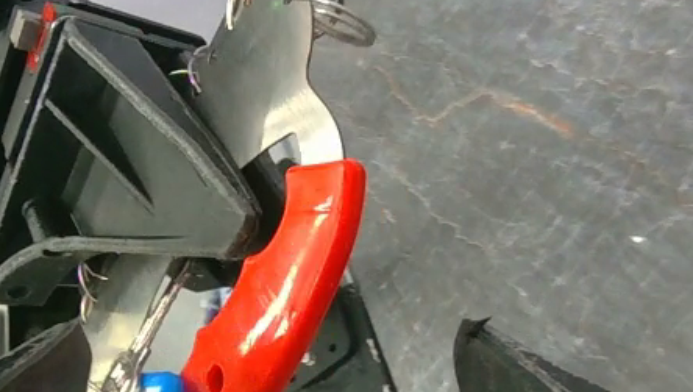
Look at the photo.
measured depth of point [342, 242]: 5.1 inches.
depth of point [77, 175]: 7.8 inches.
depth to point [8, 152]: 7.5 inches.
